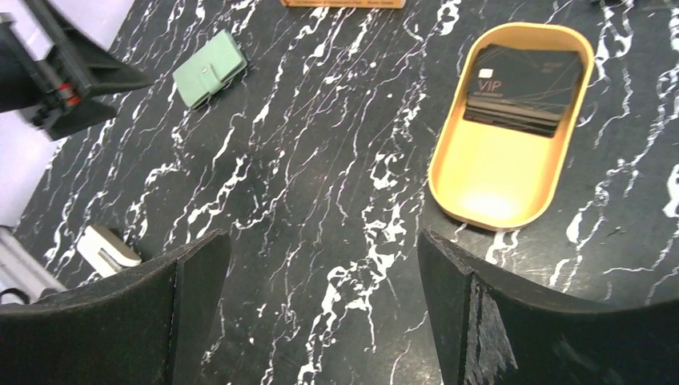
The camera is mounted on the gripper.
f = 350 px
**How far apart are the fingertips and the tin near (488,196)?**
23.5 centimeters.

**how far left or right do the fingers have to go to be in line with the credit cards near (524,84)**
17.9 centimeters to the right.

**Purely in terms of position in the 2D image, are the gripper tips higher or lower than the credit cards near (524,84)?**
Lower.

